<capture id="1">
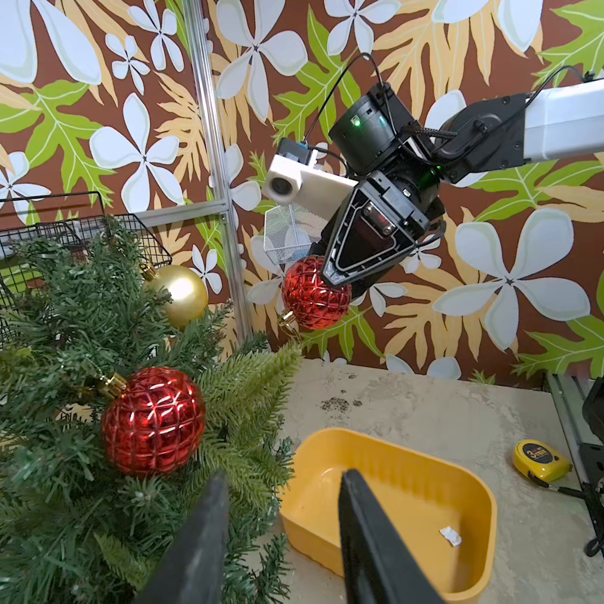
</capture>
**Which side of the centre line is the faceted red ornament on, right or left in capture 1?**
left

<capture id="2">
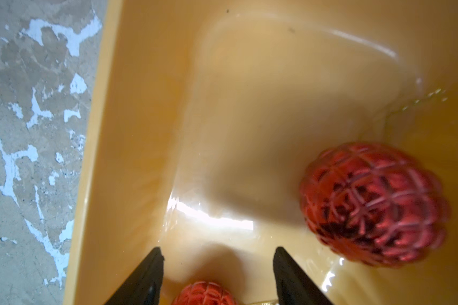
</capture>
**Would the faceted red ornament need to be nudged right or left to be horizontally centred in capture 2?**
left

